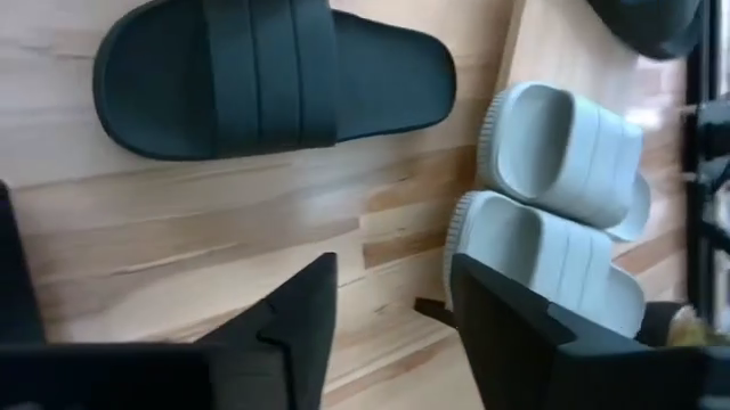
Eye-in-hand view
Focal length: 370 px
Please determine how far apart the spot at x=574, y=219 and the spot at x=441, y=317 are.
(1) 6cm
(2) 14cm
2

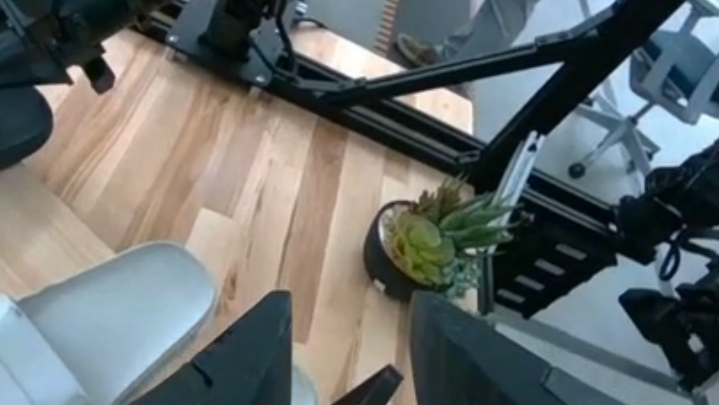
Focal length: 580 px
Please determine how far apart the spot at x=288, y=142 and the spot at x=581, y=68 are.
(1) 51cm
(2) 78cm
(3) 33cm
3

